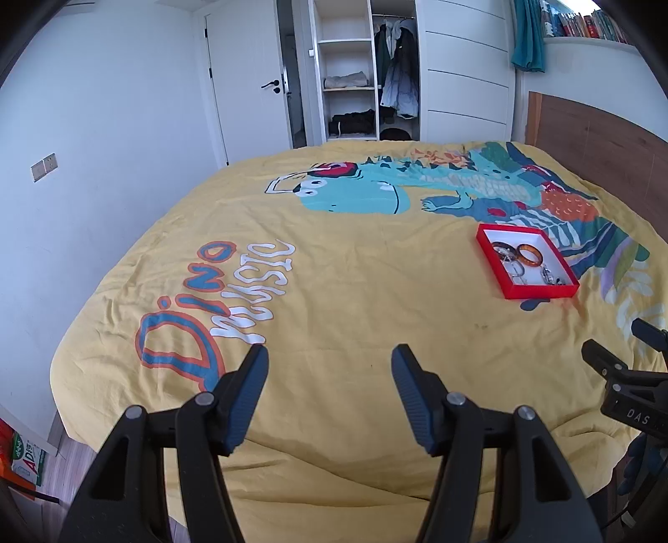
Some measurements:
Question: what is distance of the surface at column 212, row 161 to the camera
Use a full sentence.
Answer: Along the camera's viewing axis, the surface at column 212, row 161 is 213.9 cm out.

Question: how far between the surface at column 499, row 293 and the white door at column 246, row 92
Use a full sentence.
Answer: The vector from the surface at column 499, row 293 to the white door at column 246, row 92 has a length of 224.6 cm.

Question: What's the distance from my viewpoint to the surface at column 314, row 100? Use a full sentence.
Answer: The z-distance from the camera to the surface at column 314, row 100 is 140.2 cm.

